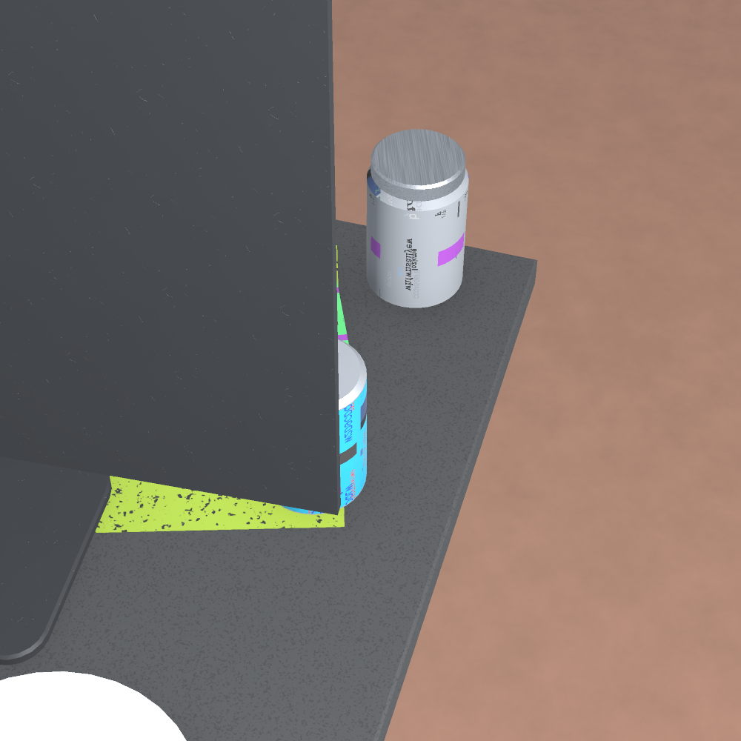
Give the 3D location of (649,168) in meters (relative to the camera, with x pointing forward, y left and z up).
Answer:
(2.368, -0.438, 0.317)

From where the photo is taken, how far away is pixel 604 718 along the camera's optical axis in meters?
1.70

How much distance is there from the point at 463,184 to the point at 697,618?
85.5cm

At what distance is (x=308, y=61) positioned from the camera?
2.202 feet

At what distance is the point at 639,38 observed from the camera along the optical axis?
261.3cm

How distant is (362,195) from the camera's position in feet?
7.62

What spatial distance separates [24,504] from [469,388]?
0.33m

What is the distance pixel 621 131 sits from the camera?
243.2 cm

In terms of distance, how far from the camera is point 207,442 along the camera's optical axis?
2.894 feet

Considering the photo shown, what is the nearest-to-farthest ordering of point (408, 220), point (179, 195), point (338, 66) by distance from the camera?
point (179, 195) < point (408, 220) < point (338, 66)

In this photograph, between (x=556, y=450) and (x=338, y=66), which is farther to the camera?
(x=338, y=66)

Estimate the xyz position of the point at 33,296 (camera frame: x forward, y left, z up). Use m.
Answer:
(0.823, 0.184, 0.041)

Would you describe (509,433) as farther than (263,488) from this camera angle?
Yes

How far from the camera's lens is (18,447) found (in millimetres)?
925

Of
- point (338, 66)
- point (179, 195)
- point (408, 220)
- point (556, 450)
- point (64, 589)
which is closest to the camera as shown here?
point (179, 195)

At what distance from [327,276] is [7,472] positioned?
0.39 metres

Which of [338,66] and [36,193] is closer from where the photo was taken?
[36,193]

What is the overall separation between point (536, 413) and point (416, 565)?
1.02 m

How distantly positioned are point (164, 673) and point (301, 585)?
10.8 centimetres

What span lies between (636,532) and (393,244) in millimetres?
856

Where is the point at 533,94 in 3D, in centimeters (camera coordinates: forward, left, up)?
(250.0, -27.1, 45.7)

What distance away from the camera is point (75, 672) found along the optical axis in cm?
95.8

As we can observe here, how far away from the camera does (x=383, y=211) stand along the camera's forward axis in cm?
112.0
